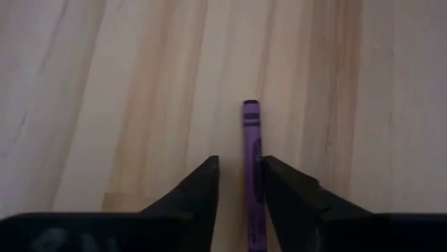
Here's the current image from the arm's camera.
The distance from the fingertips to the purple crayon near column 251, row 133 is 19mm.
